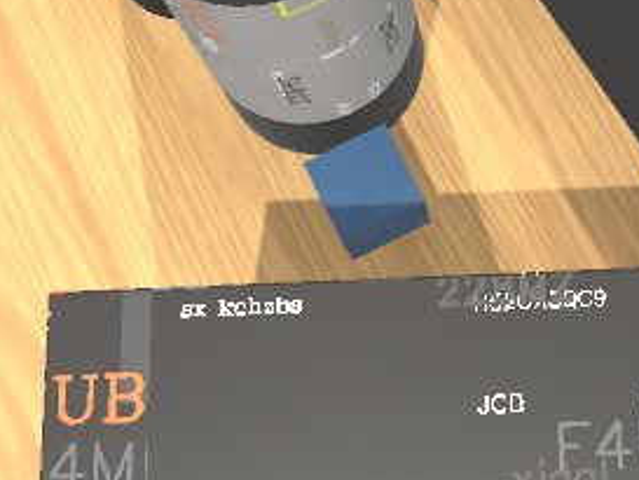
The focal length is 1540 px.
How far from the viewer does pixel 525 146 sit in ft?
1.844

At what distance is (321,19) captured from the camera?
44.9 cm

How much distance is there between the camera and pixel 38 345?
1.877 ft

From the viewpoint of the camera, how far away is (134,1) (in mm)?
594

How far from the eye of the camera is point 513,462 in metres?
0.330

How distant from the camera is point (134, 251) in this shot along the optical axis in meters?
0.575

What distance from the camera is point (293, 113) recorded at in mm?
523
